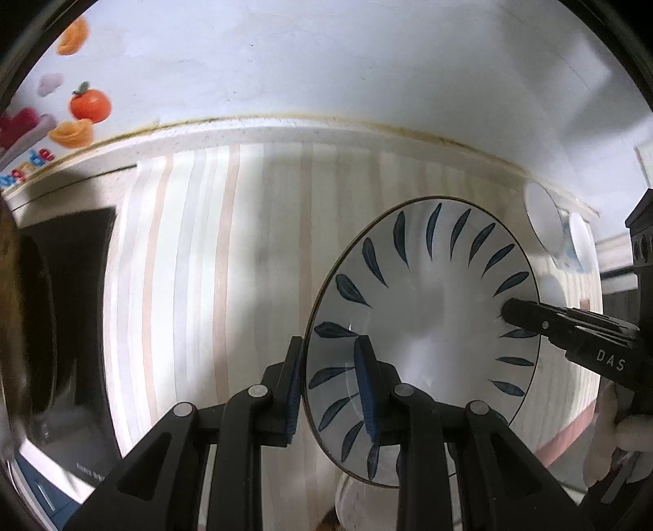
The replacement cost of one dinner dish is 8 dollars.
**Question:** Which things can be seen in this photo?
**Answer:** A leaf-patterned plate, white cups, a striped surface, a black gripper and a wall with fruit pictures are in view.

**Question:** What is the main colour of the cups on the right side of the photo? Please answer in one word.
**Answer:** White

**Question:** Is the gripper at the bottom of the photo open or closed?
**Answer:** The gripper is open.

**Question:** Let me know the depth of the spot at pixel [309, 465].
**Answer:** 20.5 cm

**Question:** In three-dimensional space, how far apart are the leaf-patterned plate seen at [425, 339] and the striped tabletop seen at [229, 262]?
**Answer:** 18.8 cm

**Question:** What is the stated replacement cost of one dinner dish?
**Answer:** 8 dollars

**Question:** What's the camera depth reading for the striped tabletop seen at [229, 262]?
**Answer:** 23.2 cm

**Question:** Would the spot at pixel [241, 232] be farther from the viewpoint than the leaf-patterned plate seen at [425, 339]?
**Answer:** yes

